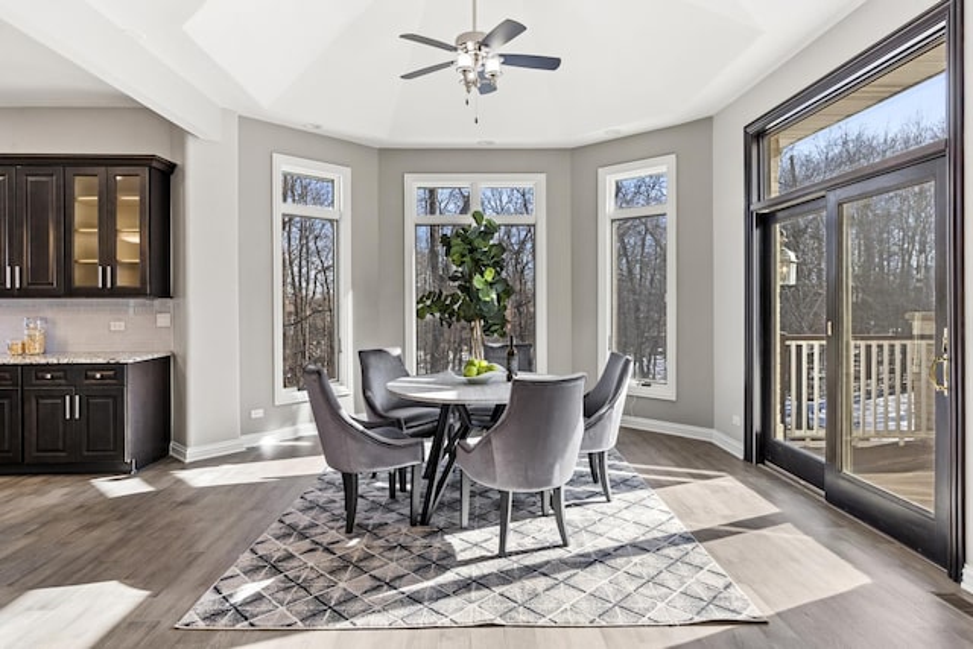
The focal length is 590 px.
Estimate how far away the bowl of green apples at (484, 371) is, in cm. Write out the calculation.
Edge pixels: (462, 370), (505, 373)
Actual span ≈ 29.9 cm
Apparent span = sqrt((505 - 462)^2 + (373 - 370)^2) = 43 px
Depth = focal length * actual span / apparent span = 590 * 29.9 / 43 = 410.3 cm
